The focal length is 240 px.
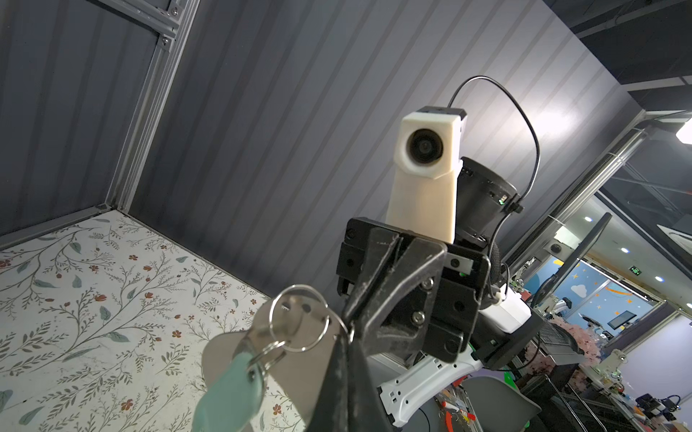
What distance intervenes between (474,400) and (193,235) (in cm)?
113.6

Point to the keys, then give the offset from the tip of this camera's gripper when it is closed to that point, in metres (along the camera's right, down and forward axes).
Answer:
[231,389], offset (-0.043, 0.011, -0.001)

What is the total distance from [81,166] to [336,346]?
749mm

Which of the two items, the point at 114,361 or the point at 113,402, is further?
the point at 114,361

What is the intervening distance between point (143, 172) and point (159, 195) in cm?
6.6

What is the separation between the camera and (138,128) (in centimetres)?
60.6

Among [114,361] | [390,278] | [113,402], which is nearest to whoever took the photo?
[390,278]

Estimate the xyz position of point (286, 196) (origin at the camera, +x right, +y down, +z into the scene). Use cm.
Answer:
(-16.4, -5.1, 67.0)

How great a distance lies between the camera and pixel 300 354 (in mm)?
93

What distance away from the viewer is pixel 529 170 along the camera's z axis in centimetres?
63.2

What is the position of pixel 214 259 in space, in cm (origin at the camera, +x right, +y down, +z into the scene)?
(-40.2, 12.2, 73.9)

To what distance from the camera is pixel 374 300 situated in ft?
0.39

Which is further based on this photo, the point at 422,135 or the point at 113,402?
the point at 113,402

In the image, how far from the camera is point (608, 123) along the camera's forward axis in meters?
0.59

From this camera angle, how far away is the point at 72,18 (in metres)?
0.38

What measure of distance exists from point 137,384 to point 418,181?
0.54 metres

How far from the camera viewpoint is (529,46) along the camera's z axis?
0.54m

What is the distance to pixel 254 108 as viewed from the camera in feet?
1.97
